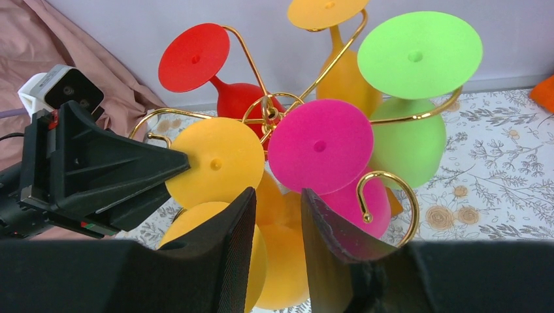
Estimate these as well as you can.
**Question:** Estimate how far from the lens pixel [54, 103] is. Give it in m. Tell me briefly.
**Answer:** Pixel [54, 103] sits 0.244 metres from the camera.

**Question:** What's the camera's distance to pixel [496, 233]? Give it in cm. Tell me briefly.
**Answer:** Pixel [496, 233] appears at a camera distance of 41.6 centimetres.

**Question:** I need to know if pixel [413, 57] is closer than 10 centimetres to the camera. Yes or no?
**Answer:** no

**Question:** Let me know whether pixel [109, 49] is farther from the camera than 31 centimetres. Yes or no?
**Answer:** yes

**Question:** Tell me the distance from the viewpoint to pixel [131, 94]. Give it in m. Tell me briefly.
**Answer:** The depth of pixel [131, 94] is 0.657 metres.

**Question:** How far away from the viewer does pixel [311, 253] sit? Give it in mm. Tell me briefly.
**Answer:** From the lens, pixel [311, 253] is about 102 millimetres away.

